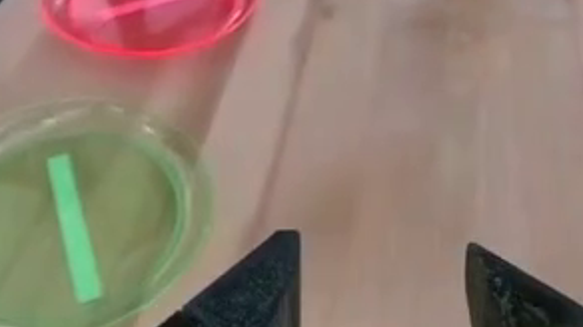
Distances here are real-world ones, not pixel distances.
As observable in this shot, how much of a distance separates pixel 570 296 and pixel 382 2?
25.8 cm

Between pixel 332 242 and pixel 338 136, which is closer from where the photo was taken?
pixel 332 242

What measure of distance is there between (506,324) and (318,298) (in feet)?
0.772

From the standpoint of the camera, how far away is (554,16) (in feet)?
1.544

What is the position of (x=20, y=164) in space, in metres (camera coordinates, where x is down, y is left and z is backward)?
(0.000, 0.152, -0.368)

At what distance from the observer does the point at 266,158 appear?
0.375 meters

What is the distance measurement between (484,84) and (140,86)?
0.223 meters

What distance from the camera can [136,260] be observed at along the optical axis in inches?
12.92

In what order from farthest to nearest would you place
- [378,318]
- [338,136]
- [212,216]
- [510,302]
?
[338,136] → [212,216] → [378,318] → [510,302]

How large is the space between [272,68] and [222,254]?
5.74 inches

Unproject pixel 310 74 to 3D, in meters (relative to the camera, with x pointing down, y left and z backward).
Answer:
(-0.058, -0.013, -0.423)

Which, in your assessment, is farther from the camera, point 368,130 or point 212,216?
point 368,130

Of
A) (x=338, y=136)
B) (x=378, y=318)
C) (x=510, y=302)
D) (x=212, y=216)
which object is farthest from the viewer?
(x=338, y=136)

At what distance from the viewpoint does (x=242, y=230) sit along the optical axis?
0.342 m

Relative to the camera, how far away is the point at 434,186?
364 millimetres

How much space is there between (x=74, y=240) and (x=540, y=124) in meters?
0.281

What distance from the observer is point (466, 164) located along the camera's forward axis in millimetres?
374

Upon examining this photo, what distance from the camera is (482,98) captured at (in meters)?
0.411

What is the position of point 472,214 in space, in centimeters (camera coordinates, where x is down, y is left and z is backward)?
(2.8, -9.9, -35.1)

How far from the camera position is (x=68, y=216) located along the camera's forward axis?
1.132ft

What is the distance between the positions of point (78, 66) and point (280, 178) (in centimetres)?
16.2

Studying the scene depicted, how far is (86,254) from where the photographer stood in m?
0.330
